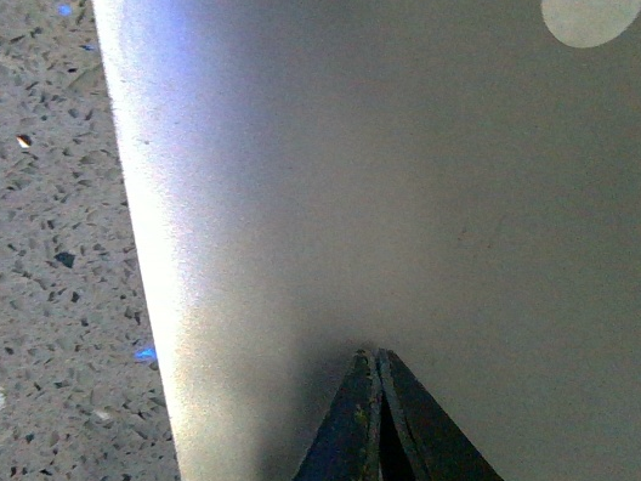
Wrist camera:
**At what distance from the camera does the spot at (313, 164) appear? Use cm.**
About 10.1 cm.

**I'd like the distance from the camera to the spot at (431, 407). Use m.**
About 0.078 m.

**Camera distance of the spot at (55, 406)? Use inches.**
About 3.8 in.

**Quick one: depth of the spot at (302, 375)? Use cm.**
About 9.9 cm.

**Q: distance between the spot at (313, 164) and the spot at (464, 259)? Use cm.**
About 3.8 cm.

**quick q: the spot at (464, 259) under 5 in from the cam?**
Yes.

